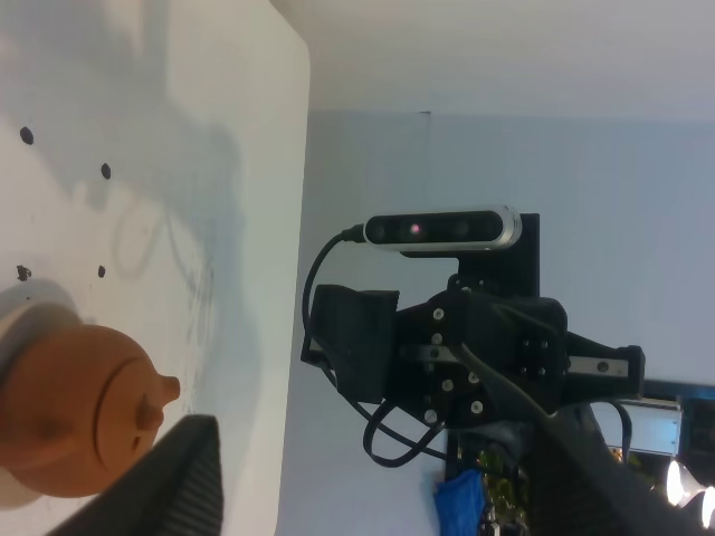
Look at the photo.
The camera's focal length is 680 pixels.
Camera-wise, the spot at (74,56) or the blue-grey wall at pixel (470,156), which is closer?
The spot at (74,56) is nearer.
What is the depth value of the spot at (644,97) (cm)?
Roughly 82.0cm from the viewpoint.
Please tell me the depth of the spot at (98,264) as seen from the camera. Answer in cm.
The depth is 36.6cm.
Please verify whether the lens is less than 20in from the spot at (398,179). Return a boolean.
False
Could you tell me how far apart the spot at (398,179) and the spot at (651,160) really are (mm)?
Just about 325mm.
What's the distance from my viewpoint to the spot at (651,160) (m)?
Roughly 0.864m from the viewpoint.
